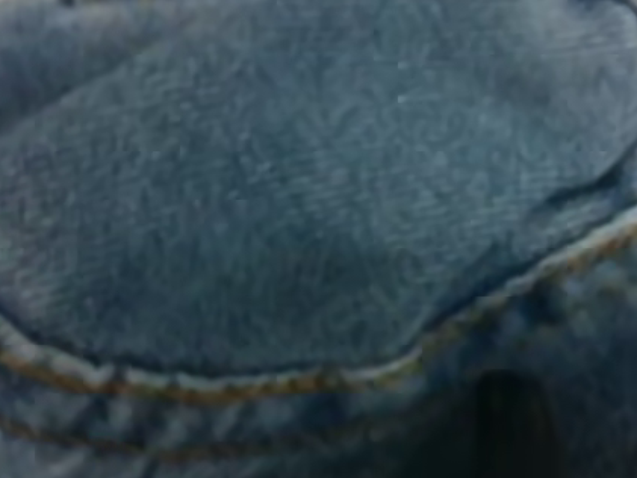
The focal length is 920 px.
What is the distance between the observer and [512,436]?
0.105 meters

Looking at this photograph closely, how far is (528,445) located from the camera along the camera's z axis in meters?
0.103

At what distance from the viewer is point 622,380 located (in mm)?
126

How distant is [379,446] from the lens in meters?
0.127

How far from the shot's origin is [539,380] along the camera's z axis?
5.00 inches
